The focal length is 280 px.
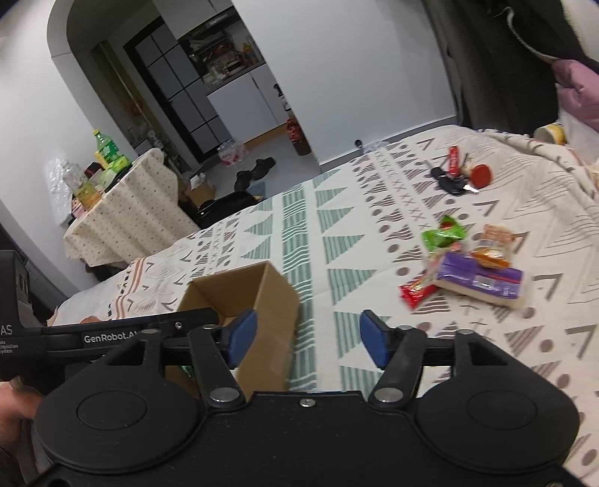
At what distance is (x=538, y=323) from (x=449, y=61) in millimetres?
1516

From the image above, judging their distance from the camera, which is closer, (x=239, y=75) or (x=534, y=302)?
(x=534, y=302)

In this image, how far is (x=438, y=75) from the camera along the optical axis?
4.076ft

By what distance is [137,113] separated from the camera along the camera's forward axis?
2.624 meters

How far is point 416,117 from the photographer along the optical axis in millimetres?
1419

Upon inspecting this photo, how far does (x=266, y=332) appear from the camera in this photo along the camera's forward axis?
29.9 cm

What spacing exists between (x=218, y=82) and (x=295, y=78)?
146.7cm

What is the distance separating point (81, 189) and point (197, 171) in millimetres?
2417

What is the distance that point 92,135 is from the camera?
129.0cm

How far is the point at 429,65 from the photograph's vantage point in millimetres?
1209

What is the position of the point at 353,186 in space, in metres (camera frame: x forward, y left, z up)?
(0.576, -0.098, 0.127)

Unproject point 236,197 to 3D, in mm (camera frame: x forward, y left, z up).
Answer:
(1340, 351, 241)

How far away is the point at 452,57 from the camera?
488mm

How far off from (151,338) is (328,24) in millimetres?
1535

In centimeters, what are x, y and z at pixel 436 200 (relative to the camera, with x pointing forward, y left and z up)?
(43.1, -21.7, 7.8)

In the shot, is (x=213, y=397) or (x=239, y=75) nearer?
(x=213, y=397)

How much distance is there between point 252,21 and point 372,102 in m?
0.786

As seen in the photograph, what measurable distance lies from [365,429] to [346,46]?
61.34 inches

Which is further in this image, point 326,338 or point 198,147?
point 198,147

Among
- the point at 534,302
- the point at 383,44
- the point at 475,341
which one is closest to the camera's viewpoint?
the point at 475,341

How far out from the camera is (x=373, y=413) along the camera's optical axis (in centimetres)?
5.1

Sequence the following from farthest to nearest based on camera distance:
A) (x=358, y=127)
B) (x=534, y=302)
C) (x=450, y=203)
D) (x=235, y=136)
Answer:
(x=235, y=136) > (x=358, y=127) > (x=450, y=203) > (x=534, y=302)

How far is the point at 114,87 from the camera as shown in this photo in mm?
2324
